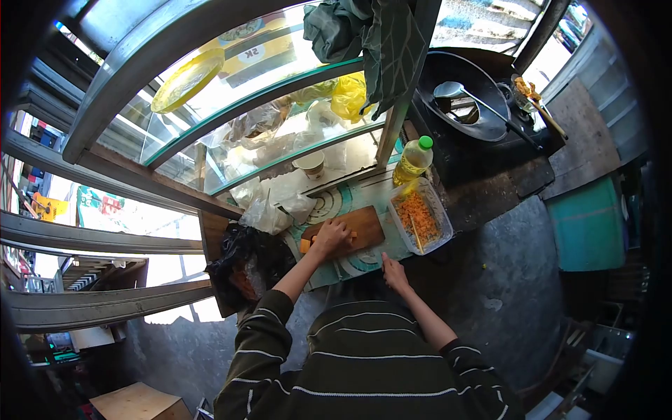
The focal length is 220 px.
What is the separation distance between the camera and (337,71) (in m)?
0.260

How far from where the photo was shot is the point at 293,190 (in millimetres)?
579

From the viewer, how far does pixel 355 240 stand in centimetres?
61.2

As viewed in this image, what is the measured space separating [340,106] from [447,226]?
41.9cm

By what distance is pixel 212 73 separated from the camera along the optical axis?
26.6 cm

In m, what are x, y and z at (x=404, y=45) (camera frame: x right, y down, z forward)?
(0.084, -0.186, 0.168)

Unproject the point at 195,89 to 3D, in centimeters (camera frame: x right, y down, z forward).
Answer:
(-22.1, -21.4, 26.5)

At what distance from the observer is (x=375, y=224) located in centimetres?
61.0

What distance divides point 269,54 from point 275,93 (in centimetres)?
27.4

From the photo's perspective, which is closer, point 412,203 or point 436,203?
point 436,203

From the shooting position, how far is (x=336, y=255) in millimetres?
619

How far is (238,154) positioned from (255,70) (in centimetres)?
30.9

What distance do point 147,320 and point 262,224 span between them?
84.46 inches

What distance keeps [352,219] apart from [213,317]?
4.750 ft

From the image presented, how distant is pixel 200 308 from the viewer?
1.371 metres

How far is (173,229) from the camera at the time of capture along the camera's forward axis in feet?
5.023

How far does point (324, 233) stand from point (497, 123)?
65.1cm

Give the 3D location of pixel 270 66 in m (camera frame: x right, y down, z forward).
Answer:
(-0.142, -0.375, 0.430)

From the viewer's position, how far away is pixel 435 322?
371 millimetres
